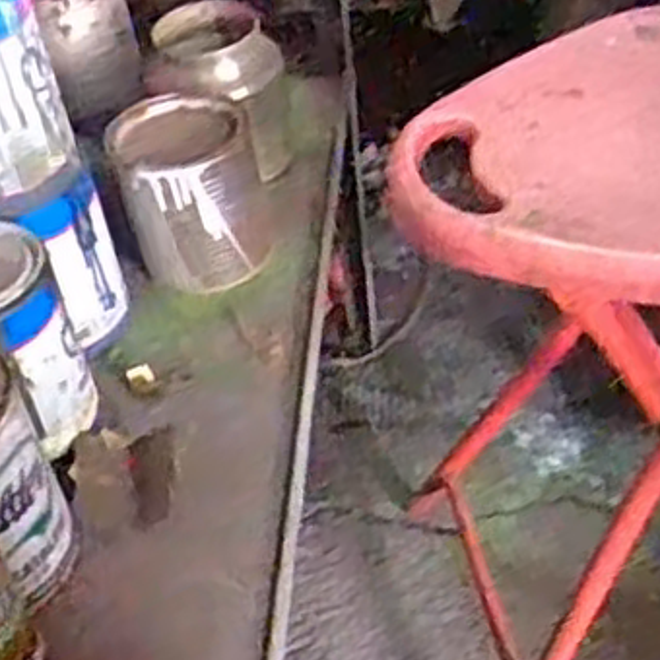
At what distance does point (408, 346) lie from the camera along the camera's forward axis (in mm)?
1270

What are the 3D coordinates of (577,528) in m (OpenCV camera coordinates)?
(0.234, 0.188, 1.138)

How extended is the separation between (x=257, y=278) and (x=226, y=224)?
0.050 metres

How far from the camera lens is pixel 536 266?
66.6 centimetres

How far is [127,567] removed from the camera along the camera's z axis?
70.7 centimetres

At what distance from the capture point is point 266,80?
37.06 inches

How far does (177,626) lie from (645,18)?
0.475 meters

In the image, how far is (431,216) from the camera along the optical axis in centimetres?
69.2

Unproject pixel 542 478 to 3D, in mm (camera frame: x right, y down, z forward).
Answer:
(201, 140, 1139)

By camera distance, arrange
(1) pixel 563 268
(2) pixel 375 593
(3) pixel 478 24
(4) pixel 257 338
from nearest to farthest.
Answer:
(1) pixel 563 268, (4) pixel 257 338, (2) pixel 375 593, (3) pixel 478 24

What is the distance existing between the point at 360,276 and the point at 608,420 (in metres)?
0.293

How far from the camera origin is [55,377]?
2.434 ft

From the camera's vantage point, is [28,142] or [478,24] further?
[478,24]

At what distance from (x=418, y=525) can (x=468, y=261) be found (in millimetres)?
487

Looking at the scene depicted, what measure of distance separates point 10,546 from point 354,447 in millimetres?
561

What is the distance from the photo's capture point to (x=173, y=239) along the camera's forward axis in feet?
2.815

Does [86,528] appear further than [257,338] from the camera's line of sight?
No

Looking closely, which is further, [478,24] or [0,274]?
[478,24]

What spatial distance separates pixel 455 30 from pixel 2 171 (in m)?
0.643

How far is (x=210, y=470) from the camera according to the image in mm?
750

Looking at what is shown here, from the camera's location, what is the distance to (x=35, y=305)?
0.713m

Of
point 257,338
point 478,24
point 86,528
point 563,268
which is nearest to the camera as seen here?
point 563,268

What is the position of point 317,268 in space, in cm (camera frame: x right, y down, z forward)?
(-0.9, -4.5, 92.3)
